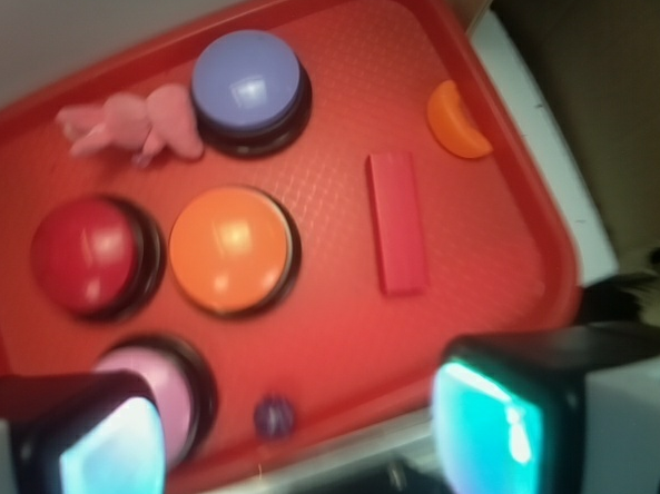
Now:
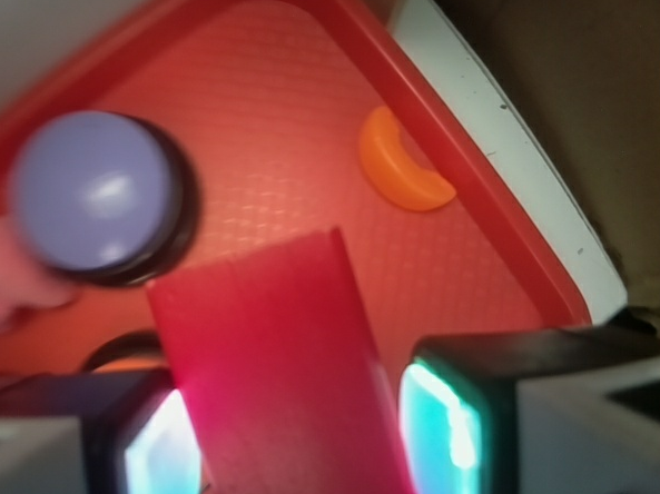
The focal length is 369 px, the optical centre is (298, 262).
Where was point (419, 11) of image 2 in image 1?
[490, 29]
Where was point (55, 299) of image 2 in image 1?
[192, 150]
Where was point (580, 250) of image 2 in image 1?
[582, 221]
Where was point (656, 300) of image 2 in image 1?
[638, 271]
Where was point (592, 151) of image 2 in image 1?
[599, 143]
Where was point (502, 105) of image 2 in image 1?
[539, 104]
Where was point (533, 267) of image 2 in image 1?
[541, 214]
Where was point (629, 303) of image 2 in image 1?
[619, 272]
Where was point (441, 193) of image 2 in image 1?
[481, 144]
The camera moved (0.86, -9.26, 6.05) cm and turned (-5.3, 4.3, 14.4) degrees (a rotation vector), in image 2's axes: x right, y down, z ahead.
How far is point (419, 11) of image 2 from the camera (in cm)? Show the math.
In image 1: (490, 29)
Lens distortion: too large to triangulate
Depth ≈ 19.8 cm
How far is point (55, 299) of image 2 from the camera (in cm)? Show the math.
In image 1: (192, 150)
Lens distortion: too large to triangulate
Depth ≈ 17.1 cm
